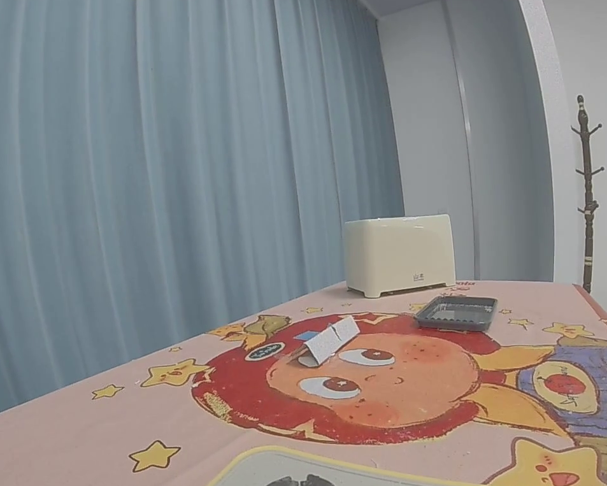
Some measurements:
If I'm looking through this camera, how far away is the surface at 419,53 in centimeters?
About 224.2 cm.
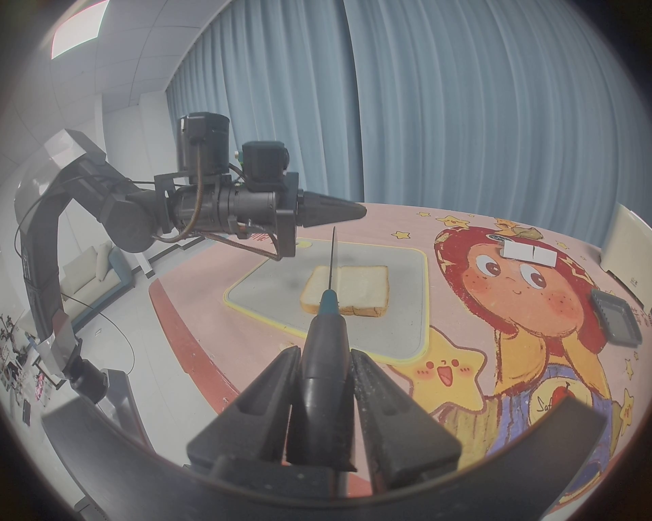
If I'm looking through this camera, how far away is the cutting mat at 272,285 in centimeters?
About 23.1 cm.
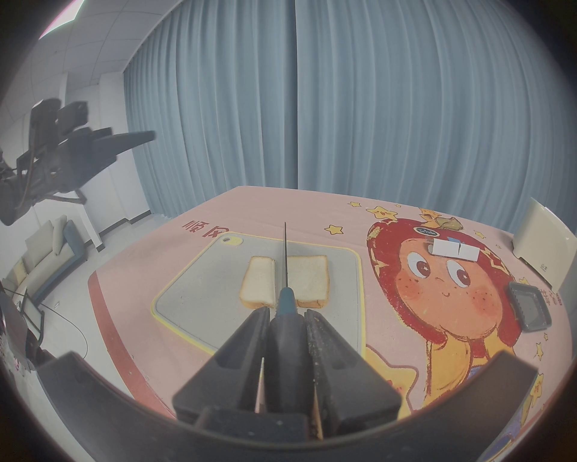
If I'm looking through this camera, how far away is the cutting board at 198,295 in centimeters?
About 17.0 cm.
